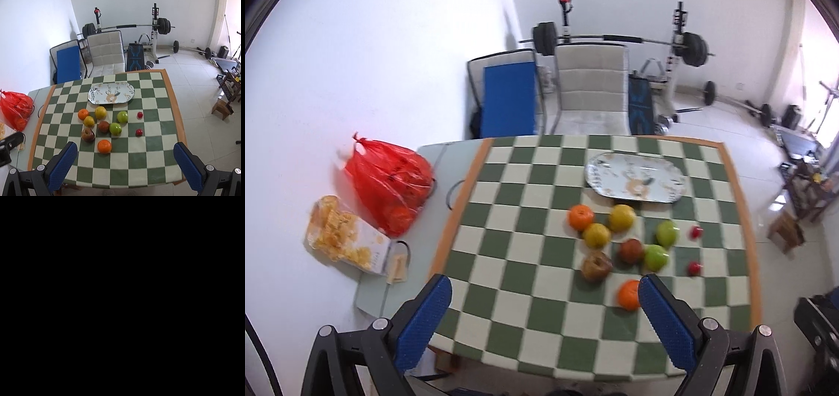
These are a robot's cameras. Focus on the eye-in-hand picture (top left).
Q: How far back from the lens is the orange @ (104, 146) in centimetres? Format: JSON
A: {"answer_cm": 45.9}
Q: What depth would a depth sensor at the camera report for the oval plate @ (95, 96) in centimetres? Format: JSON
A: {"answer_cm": 68.6}
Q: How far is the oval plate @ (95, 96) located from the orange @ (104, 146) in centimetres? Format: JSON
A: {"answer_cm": 32.2}
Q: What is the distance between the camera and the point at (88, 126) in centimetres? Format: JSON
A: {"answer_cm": 54.7}
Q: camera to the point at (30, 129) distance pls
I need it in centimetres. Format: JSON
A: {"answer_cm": 60.2}
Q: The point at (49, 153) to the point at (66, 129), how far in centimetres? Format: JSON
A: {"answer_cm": 16.9}
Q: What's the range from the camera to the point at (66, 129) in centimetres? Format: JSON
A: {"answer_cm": 57.7}
